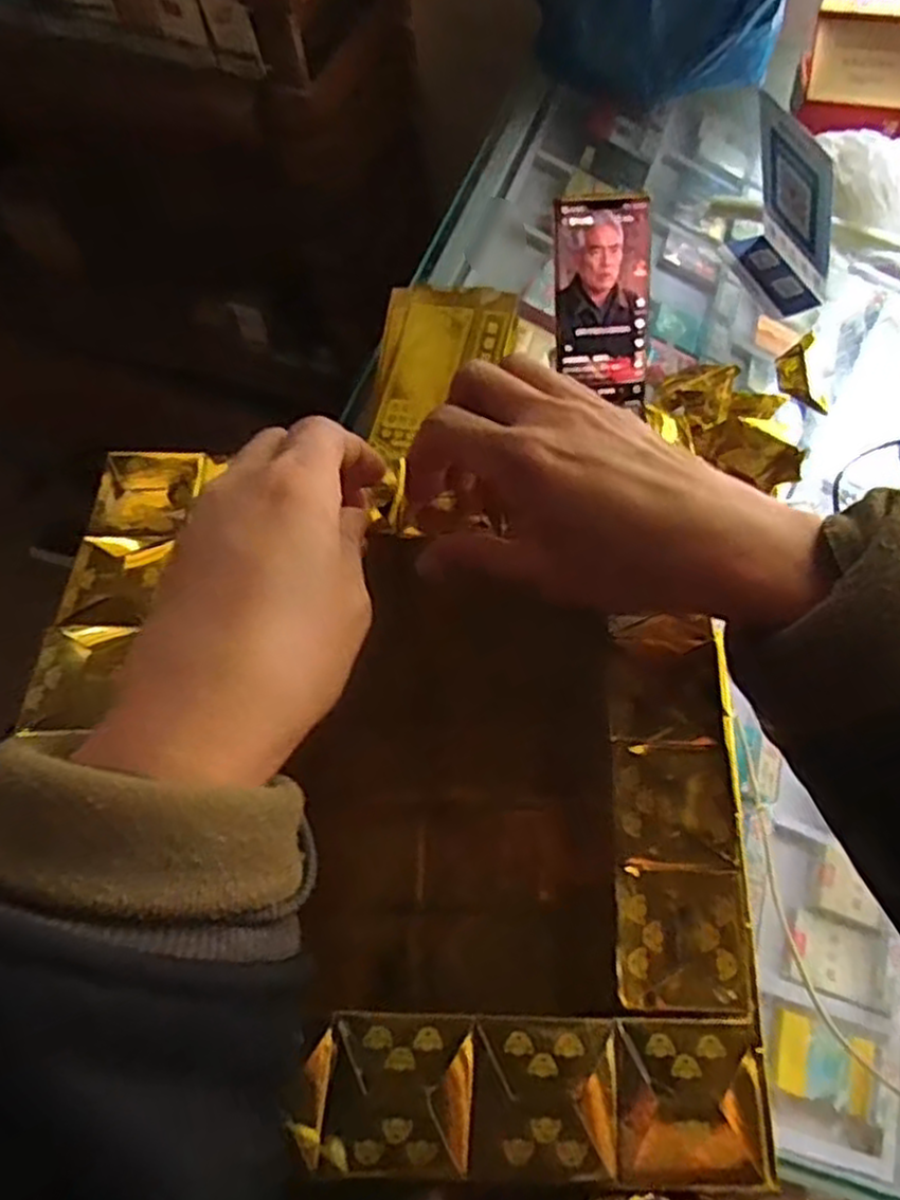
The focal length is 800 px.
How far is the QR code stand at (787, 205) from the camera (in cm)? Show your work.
Edges: (758, 91), (787, 320)
Real size across the view ≈ 21.6 cm
Size in the image = √((787 - 758)² + (320 - 91)²) = 231 px
Depth = focal length · real size / size in the image = 800 · 21.6 / 231 = 74.8 cm
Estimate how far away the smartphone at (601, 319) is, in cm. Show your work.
Edges: (604, 195), (604, 399)
Real size across the view ≈ 16.2 cm
Size in the image = 399 - 195 = 204 px
Depth = focal length · real size / size in the image = 800 · 16.2 / 204 = 63.5 cm
